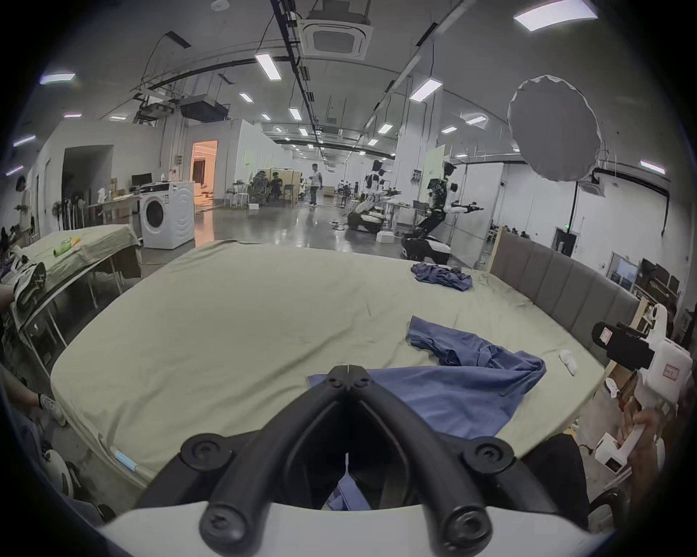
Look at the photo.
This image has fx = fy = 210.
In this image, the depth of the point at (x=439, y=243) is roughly 281.7 centimeters.
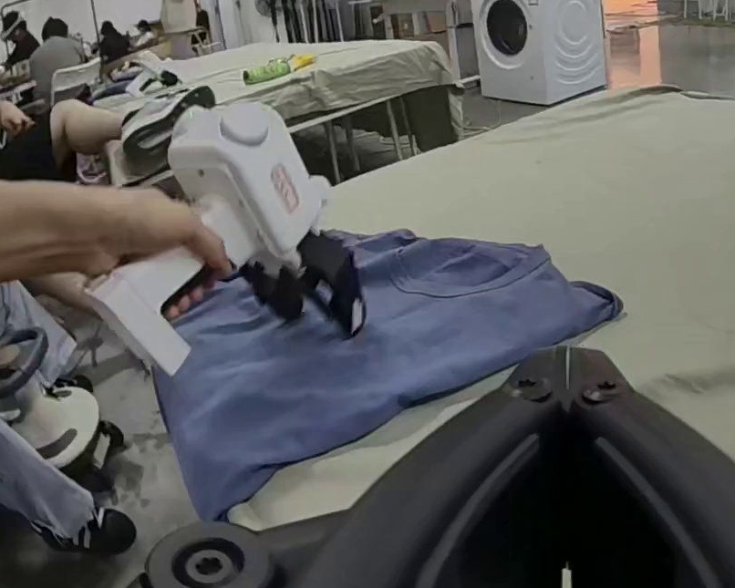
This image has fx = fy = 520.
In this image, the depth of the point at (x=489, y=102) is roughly 291.7 centimeters.
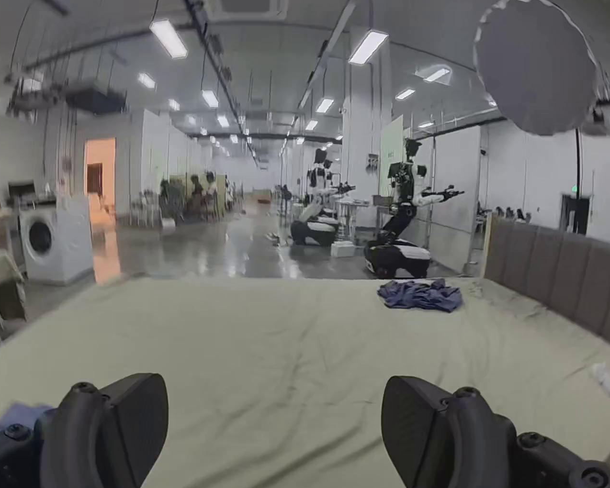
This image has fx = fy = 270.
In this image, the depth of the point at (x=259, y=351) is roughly 61.0 centimeters.
